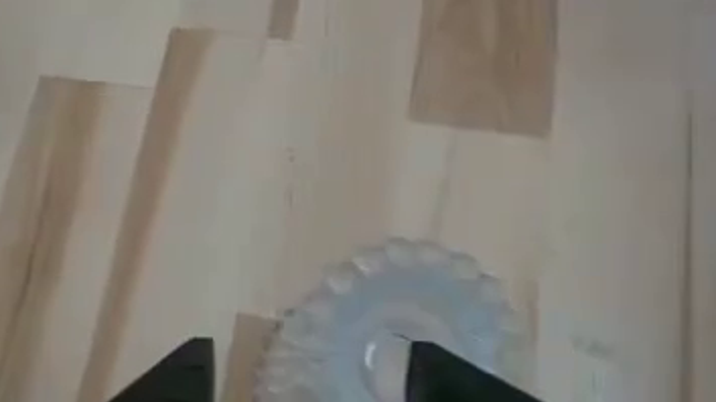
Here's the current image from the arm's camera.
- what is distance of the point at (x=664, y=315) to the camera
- 20.7 cm.
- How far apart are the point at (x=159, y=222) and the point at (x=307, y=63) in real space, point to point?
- 7.4 cm.
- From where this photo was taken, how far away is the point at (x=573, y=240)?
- 21.4 cm.
